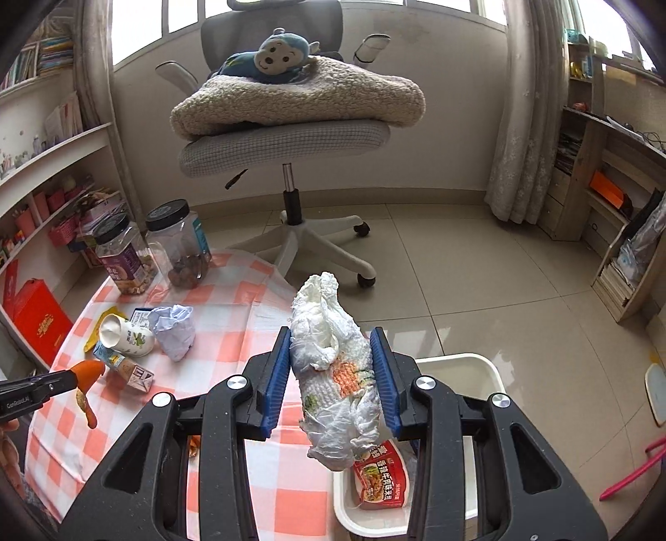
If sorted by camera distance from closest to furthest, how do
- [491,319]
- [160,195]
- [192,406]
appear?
[192,406] < [491,319] < [160,195]

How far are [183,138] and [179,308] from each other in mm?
388

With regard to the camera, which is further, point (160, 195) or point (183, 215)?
point (160, 195)

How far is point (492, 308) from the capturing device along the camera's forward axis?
0.71m

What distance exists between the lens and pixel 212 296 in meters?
0.43

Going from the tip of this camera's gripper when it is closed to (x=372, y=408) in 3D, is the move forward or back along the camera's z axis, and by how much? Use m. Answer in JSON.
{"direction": "back", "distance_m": 0.039}

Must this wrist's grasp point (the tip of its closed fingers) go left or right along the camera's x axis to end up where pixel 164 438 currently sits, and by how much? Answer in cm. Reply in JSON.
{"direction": "left", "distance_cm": 4.7}

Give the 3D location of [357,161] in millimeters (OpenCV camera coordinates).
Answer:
(118, -543, 1174)

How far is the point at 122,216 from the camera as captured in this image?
1.276 feet

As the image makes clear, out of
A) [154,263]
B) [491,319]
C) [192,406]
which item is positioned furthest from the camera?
[491,319]

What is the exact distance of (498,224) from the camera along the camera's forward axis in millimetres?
1101

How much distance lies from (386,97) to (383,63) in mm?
746

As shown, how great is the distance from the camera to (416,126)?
105.3 centimetres

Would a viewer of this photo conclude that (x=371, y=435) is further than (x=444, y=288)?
No

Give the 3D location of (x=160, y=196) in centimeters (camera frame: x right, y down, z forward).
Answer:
(-99.5, -43.7, 118.9)

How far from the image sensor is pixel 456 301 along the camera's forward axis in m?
0.74

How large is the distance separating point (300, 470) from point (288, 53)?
0.68 metres

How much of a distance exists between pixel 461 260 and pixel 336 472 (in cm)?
88.4

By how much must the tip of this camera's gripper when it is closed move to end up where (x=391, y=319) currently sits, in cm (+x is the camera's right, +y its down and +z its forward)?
(16.4, 9.9, 58.2)

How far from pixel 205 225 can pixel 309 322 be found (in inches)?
53.33

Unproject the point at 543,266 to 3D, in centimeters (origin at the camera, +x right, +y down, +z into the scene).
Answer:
(91.1, -2.2, 83.7)

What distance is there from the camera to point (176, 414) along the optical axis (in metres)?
0.06

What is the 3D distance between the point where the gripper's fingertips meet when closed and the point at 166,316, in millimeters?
348

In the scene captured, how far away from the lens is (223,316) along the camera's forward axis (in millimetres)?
397

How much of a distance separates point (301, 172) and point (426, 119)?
680 millimetres

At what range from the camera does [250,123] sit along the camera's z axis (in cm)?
43.9

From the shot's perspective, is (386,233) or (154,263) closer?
(154,263)
